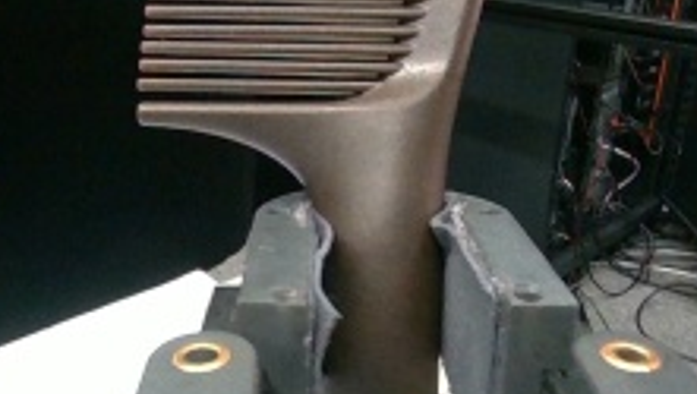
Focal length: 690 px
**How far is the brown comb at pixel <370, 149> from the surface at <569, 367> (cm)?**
around 3.9 centimeters

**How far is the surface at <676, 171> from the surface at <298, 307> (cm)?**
around 202.2 centimeters

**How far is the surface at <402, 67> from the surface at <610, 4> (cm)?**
around 170.3 centimeters

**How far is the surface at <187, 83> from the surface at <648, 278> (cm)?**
around 188.2 centimeters

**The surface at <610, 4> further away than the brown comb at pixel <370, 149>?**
yes

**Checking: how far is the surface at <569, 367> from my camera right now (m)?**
around 0.073 meters

